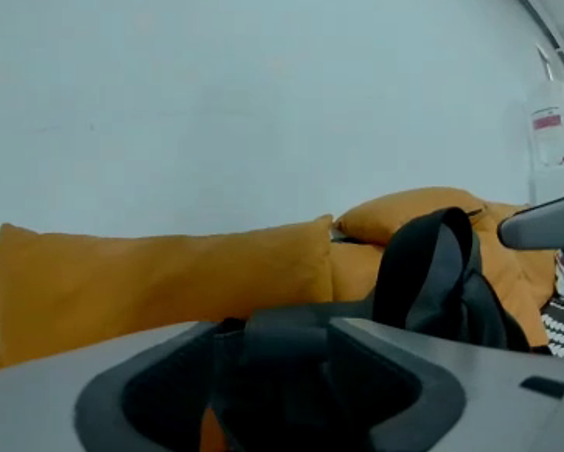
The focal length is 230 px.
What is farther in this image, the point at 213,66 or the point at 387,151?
the point at 387,151

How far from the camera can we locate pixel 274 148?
492mm

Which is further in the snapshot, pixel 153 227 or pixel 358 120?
pixel 358 120

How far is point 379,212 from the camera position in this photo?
17.29 inches

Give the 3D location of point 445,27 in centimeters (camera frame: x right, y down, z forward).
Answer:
(67.9, -79.9, 65.6)

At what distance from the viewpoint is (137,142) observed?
39.5 cm

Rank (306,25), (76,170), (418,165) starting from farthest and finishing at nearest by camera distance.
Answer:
1. (418,165)
2. (306,25)
3. (76,170)

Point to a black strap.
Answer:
(448, 286)

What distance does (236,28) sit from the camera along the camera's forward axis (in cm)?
42.6

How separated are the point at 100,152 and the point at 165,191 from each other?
0.507 ft

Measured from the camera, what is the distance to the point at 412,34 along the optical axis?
599 millimetres

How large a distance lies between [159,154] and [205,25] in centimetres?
31.5

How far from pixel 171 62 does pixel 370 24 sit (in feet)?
1.93

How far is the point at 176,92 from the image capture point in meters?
0.41

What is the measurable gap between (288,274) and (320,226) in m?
0.09

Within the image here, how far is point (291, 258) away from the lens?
0.30 meters

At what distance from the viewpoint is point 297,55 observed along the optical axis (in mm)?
481

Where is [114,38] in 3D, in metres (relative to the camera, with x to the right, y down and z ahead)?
(-0.356, -0.396, 0.341)
